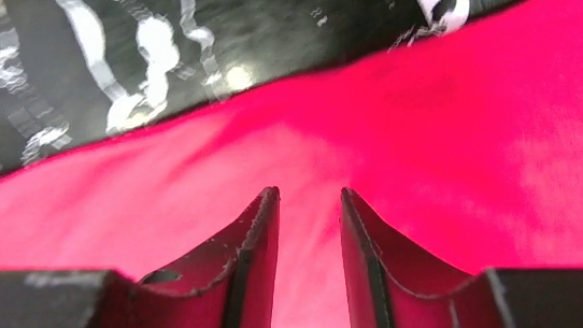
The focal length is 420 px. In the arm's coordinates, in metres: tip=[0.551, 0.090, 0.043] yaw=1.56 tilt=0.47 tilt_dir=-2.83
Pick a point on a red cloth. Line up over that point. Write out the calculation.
Red cloth: pixel (495, 139)
Where the gripper would land: (317, 162)
Gap right in the picture ~ 0.067 m
Gap up in the picture ~ 0.015 m
Picture right, in the arm's axes = (cos(yaw), sin(yaw)) = (cos(1.56), sin(1.56)) = (0.011, 1.000)
Picture up, in the arm's axes = (-sin(yaw), cos(yaw)) = (-1.000, 0.011)
Move = gap right * picture right + gap up * picture up = 0.067 * (0.011, 1.000) + 0.015 * (-1.000, 0.011) = (-0.014, 0.067) m
Target = tip + move = (0.551, 0.090) + (-0.014, 0.067) = (0.537, 0.157) m
Distance to move = sqrt((-0.014)**2 + 0.067**2) = 0.068 m
Lined up already (within 0.02 m)? 0.068 >= 0.02, so no
